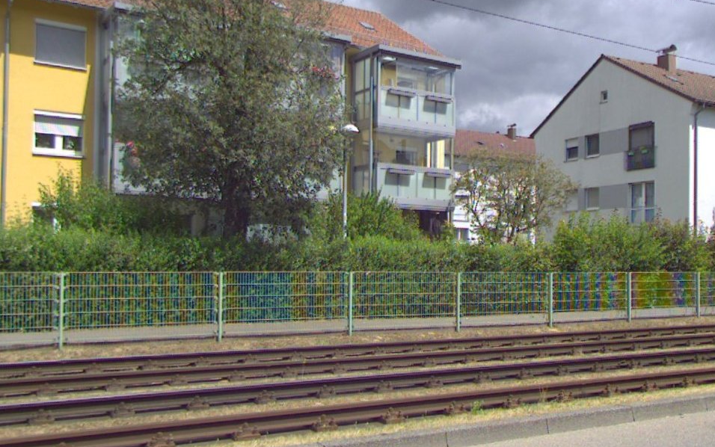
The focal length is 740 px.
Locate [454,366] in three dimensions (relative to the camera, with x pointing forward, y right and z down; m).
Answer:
(9.45, 1.26, 1.78)

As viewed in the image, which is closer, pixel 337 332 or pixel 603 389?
pixel 603 389

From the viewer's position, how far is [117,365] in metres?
8.97

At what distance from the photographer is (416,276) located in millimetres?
17069

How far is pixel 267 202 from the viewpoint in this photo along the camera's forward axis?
15087 millimetres

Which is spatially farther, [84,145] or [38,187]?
[84,145]

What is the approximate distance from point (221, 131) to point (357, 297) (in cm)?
430

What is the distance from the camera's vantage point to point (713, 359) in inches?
380

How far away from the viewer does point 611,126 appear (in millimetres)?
38020

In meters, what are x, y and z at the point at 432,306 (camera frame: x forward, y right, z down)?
(14.68, 1.52, 1.60)

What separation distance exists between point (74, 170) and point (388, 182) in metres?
9.94

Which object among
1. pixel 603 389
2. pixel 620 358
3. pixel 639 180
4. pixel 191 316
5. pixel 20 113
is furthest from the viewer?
pixel 639 180

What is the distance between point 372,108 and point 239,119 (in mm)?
11151

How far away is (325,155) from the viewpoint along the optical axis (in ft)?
54.2

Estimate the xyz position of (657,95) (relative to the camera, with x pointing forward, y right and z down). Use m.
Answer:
(35.46, 14.56, -5.95)

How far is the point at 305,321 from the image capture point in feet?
47.1

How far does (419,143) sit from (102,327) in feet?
56.4

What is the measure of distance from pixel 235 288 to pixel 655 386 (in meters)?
9.22

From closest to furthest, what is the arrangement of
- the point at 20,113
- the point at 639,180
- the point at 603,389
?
the point at 603,389 → the point at 20,113 → the point at 639,180

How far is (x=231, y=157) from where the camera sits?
50.5 ft

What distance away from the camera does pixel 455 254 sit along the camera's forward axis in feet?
58.1

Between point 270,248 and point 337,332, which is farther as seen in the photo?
point 270,248

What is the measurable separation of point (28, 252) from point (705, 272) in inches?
737
